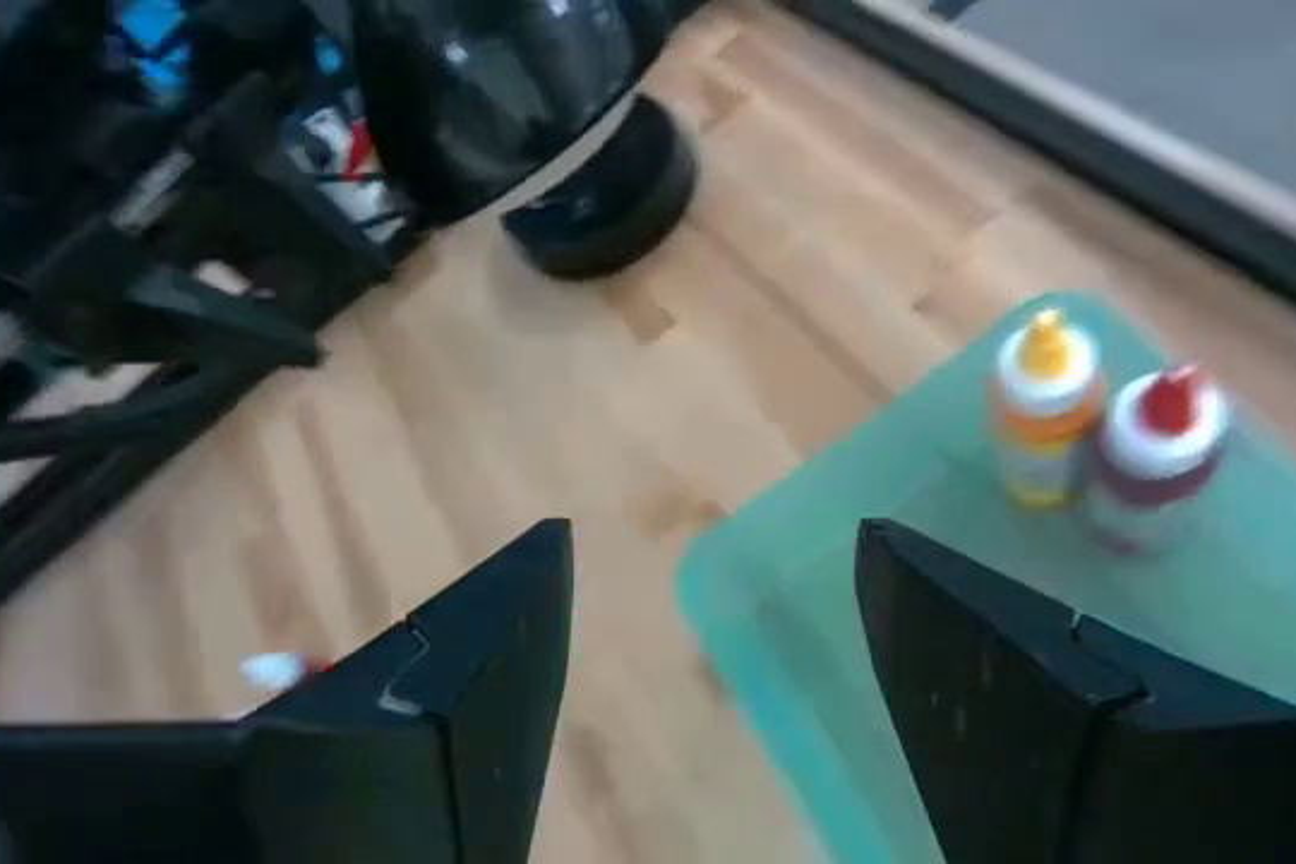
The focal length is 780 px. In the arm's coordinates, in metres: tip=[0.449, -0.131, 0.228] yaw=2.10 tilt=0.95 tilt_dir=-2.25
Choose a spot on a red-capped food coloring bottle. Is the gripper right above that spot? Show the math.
Red-capped food coloring bottle: pixel (1153, 452)
Spot straight below the gripper: (962, 748)
Offset right in the image ≈ 0.075 m
Offset up in the image ≈ 0.064 m
Image right, in the arm's axes = (cos(yaw), sin(yaw)) = (cos(2.10), sin(2.10)) = (-0.505, 0.863)
Image up, in the arm's axes = (-sin(yaw), cos(yaw)) = (-0.863, -0.505)
Move = offset right × image right + offset up × image up = 0.075 × (-0.505, 0.863) + 0.064 × (-0.863, -0.505) = (-0.093, 0.032) m
Goal = tip + move = (0.449, -0.131) + (-0.093, 0.032) = (0.356, -0.099) m
Length of the move = √((-0.093)² + 0.032²) = 0.098 m
Lined up (within 0.02 m)? 0.098 ≥ 0.02, so no
